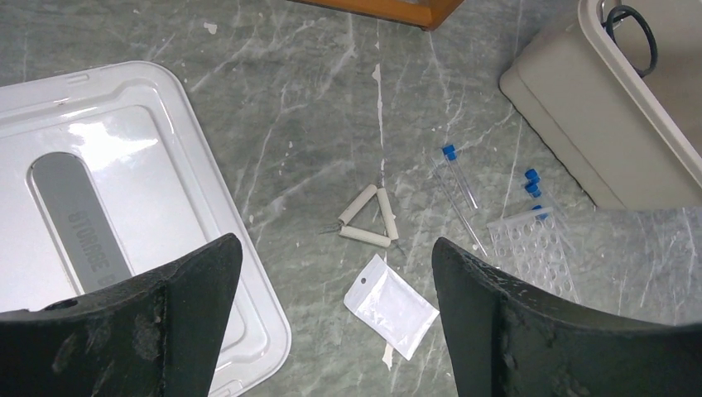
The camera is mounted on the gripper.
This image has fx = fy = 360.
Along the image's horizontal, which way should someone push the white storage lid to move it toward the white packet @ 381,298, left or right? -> Right
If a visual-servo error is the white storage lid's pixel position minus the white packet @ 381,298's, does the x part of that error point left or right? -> Left
